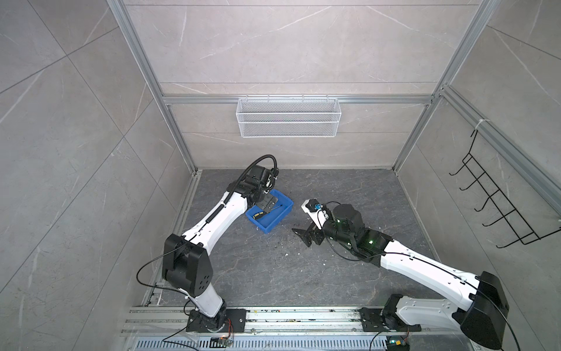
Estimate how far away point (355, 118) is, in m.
1.03
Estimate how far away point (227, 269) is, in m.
0.87
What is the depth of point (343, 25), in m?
0.74
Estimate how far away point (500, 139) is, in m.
0.65
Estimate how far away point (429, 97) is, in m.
0.94
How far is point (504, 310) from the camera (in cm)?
43.7
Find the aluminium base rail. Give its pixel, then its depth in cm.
(275, 328), 74.0 cm
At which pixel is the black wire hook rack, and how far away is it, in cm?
(519, 238), 60.7 cm
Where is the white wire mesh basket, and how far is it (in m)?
(254, 121), 0.959 m
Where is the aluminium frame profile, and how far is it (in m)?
(119, 8), 0.689 m
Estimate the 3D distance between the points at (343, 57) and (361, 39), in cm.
8.0
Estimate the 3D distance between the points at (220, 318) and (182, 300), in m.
0.23
